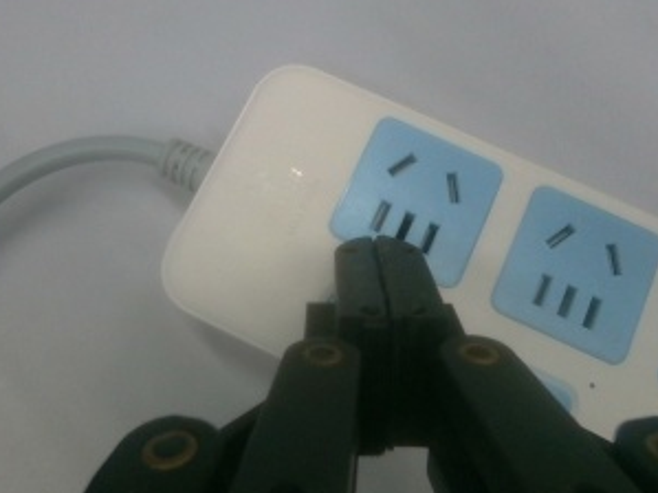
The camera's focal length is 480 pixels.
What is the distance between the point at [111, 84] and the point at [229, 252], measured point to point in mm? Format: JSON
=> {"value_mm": 82}
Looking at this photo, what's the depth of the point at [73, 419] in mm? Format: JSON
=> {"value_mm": 136}
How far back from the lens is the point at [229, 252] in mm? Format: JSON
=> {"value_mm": 116}
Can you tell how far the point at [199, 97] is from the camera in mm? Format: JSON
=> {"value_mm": 155}
